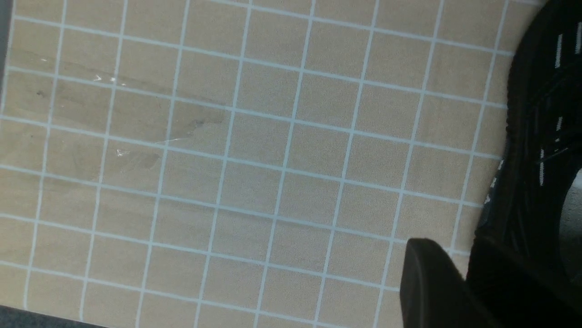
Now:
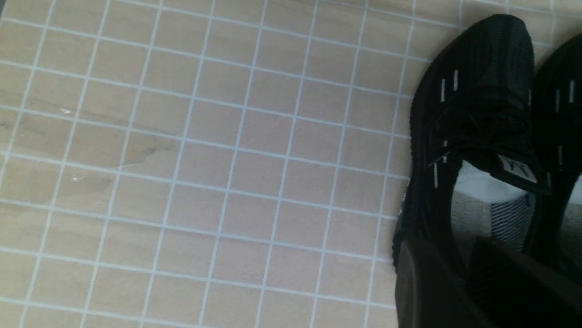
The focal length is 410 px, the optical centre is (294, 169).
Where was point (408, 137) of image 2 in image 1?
[504, 107]
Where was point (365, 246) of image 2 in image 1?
[442, 236]
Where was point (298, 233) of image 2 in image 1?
[362, 217]
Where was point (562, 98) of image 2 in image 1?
out of view
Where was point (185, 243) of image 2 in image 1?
[239, 226]
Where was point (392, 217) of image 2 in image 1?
[476, 204]
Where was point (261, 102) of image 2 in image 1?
[323, 63]
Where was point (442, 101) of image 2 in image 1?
[556, 66]
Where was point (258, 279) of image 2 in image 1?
[318, 267]
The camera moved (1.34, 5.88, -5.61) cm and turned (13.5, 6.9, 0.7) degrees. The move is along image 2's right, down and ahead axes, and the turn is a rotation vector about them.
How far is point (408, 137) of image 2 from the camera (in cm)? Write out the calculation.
Same point in image 1: (504, 107)
Lens distortion: small
Without the rotation = (504, 107) rotated by (-13.5, -6.9, -0.7) degrees = (443, 203)
Shift in y = 203 - 137 = 66 px
Pixels from centre = 203 - 169 = 34 px
Depth = (focal length × move down - pixels from centre × move ahead) / shift = (410 × 5.88 - 34 × (-5.61)) / 66 = (2410.8 - (-190.74)) / 66 = 2601.54 / 66 = 39.4 cm
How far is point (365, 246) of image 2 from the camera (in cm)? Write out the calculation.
Same point in image 1: (442, 236)
Lens distortion: small
Without the rotation = (442, 236) rotated by (-13.5, -6.9, -0.7) degrees = (397, 335)
Shift in y = 335 - 246 = 89 px
Pixels from centre = 335 - 169 = 166 px
Depth = (focal length × move down - pixels from centre × move ahead) / shift = (410 × 5.88 - 166 × (-5.61)) / 89 = (2410.8 - (-931.26)) / 89 = 3342.06 / 89 = 37.6 cm
